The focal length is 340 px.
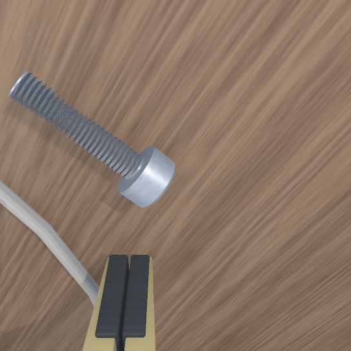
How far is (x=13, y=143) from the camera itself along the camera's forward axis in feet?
0.31

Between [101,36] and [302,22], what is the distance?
0.05 metres

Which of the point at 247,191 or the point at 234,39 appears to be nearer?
the point at 234,39

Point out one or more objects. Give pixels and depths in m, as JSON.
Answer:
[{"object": "bolt", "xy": [135, 167], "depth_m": 0.086}]

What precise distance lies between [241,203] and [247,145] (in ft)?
0.07

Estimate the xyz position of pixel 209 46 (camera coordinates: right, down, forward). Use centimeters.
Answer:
(0.8, -3.1, 8.1)

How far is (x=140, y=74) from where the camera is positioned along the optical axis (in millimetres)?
84

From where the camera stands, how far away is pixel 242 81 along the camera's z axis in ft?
0.28

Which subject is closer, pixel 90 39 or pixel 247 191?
pixel 90 39

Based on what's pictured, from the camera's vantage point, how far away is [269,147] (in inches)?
3.74

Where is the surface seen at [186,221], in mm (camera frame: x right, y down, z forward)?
(4, 15, 109)

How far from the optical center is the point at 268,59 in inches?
3.25

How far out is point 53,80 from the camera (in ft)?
0.28

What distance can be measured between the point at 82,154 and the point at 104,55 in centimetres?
2.9

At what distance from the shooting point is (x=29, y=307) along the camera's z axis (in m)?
0.13

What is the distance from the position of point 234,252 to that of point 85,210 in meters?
0.05

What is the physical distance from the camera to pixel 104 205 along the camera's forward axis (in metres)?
0.10
